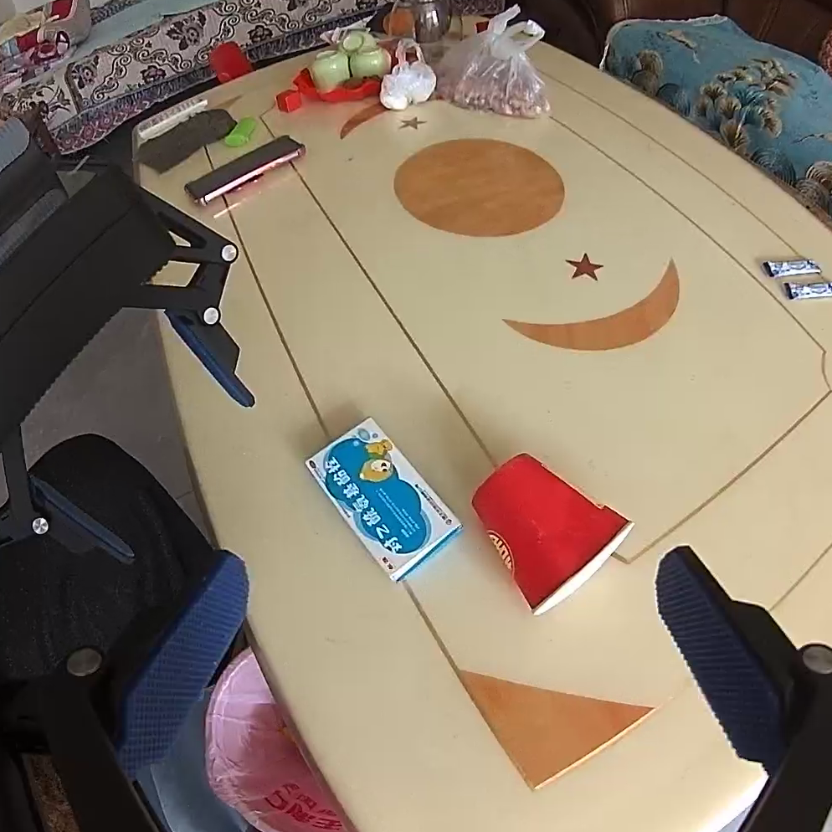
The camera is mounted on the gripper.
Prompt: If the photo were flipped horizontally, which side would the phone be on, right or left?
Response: right

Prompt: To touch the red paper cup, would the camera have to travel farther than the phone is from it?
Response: no

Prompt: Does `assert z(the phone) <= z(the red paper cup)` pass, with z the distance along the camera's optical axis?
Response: no

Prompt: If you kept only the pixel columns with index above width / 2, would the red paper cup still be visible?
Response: yes

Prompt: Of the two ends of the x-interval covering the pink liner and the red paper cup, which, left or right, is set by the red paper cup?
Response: right

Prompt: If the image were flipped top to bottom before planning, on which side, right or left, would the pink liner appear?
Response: left

